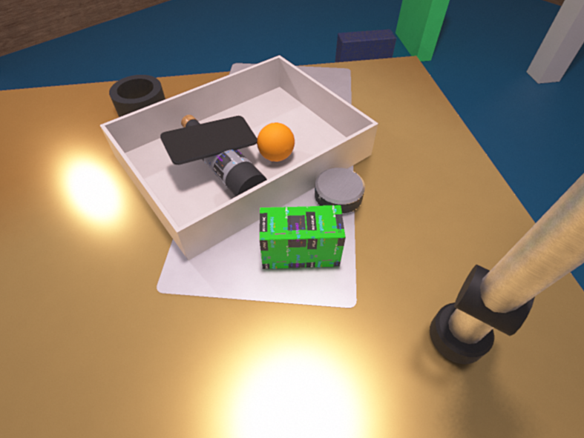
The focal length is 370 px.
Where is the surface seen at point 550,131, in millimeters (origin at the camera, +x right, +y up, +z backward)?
(1288, 437, -1870)

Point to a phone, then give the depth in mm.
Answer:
(208, 139), 651 mm

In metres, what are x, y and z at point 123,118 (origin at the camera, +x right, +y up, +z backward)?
(-0.308, 0.183, -0.685)

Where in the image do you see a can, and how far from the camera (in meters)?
(340,189), 0.630 meters

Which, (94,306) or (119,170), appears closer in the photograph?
(94,306)

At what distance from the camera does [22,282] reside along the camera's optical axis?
56.1 cm

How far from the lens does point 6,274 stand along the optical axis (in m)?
0.570

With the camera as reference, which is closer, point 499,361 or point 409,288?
point 499,361

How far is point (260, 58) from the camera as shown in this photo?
7.534 feet

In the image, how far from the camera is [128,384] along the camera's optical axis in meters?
0.473

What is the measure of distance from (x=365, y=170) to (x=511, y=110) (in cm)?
169.8

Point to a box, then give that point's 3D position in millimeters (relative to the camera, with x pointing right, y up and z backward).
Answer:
(301,236), at (13, -25, -517)

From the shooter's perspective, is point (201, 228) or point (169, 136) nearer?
point (201, 228)

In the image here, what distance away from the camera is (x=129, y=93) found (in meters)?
0.831

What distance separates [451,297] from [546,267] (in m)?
0.265

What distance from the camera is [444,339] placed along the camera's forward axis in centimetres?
47.6

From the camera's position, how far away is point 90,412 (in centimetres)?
45.3

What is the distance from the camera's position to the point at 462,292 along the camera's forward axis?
16.76 inches

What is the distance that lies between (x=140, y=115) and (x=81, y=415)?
49.9 centimetres

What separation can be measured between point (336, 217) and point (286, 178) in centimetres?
11.9
